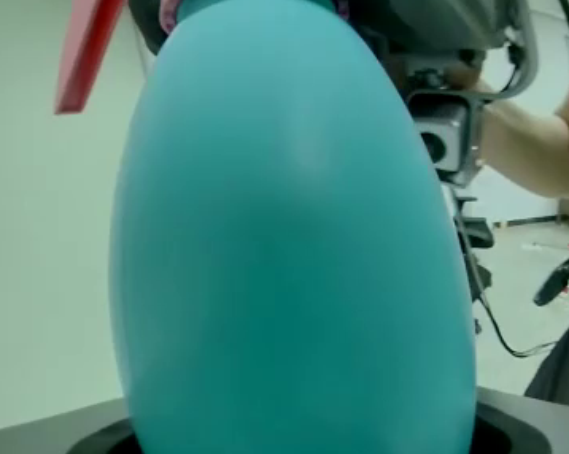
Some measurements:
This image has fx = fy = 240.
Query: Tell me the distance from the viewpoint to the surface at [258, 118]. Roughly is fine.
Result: 7 cm
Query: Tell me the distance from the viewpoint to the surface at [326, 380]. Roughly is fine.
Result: 6 cm
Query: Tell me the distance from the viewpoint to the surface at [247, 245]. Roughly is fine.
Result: 7 cm
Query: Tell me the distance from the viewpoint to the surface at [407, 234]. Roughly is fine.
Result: 7 cm
